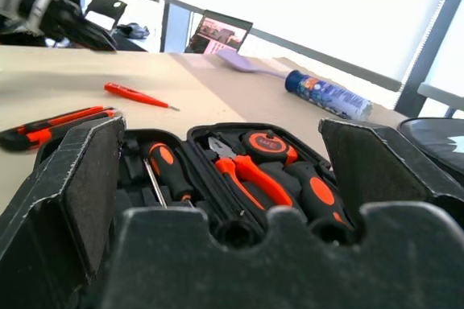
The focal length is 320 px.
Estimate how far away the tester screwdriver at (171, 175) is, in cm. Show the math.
Real size ≈ 2.3 cm
Endpoints: (160, 182), (182, 170)
Size in the image = √((182 - 160)² + (182 - 170)²) = 25 px
Depth = focal length · real size / size in the image = 320 · 2.3 / 25 = 29.4 cm
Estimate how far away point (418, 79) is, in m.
0.78
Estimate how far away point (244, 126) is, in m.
0.41
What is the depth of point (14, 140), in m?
0.32
